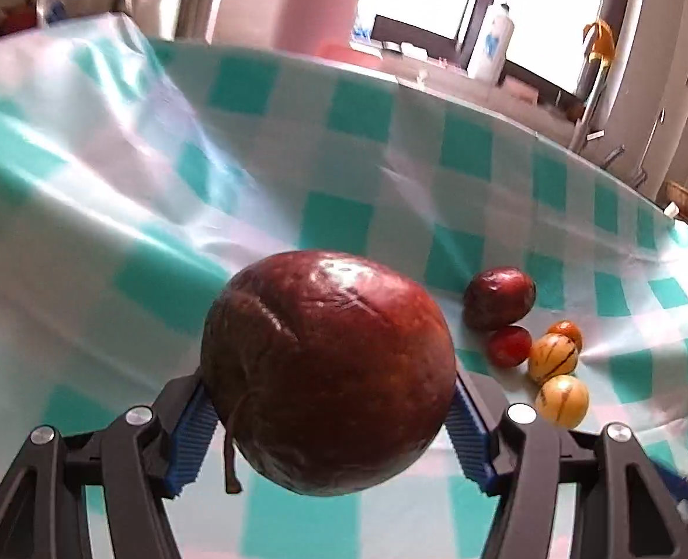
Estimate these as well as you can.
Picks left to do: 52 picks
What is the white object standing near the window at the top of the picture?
A white bottle.

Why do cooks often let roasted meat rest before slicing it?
Resting helps the meat keep more of its juices when it is cut.

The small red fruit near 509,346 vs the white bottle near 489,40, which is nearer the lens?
The small red fruit

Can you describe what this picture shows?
A gripper holds a dark reddish-brown, round fruit-like object over a green and white checked cloth, with several smaller fruit-like objects to the right and a window behind.

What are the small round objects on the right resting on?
They are resting on a green and white checked cloth.

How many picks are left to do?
There are 52 picks left to do.

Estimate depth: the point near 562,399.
~21.7 centimetres

